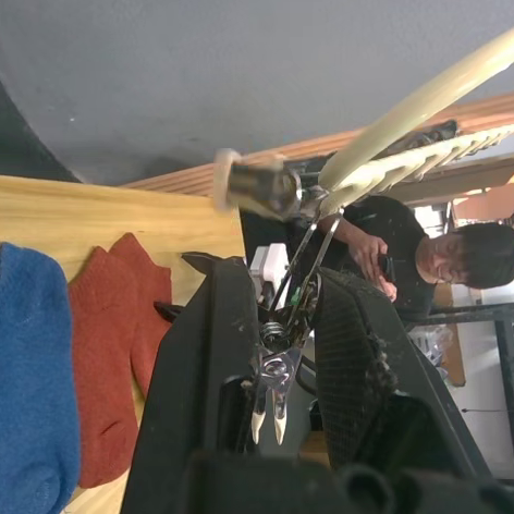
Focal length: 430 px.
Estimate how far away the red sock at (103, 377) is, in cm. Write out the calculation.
True size ~ 19.4 cm
Edges: (103, 249), (103, 482)
Size in the image = 482 - 249 = 233 px
Distance = focal length * true size / size in the image = 430 * 19.4 / 233 = 35.8 cm
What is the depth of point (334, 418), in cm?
7.4
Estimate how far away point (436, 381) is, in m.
0.065
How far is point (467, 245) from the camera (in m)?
0.961
